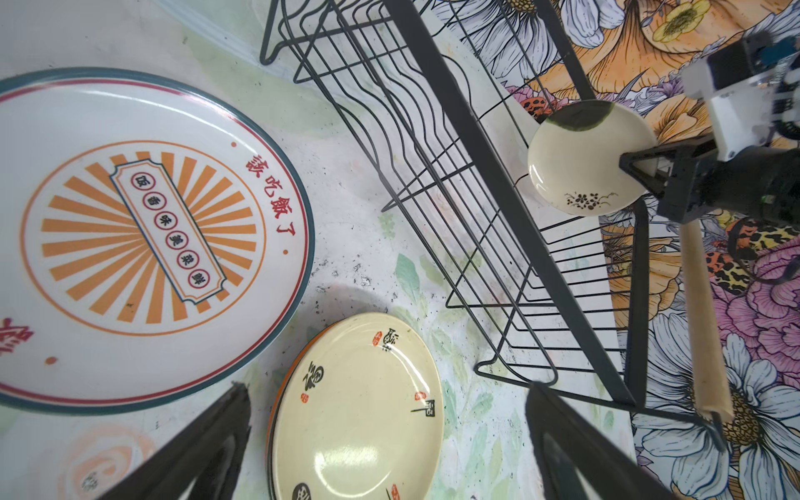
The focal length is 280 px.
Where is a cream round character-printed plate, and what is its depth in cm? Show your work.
Position in the image: (156, 243)
Endpoints: (156, 76), (156, 403)
Span in the image = 403 - 76 = 327 px
Actual span ≈ 17.9 cm
Distance from the camera = focal length × actual span / span in the image = 280 × 17.9 / 327 = 15.3 cm
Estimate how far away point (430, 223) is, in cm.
35.1
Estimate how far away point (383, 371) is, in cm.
25.0
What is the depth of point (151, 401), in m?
0.141
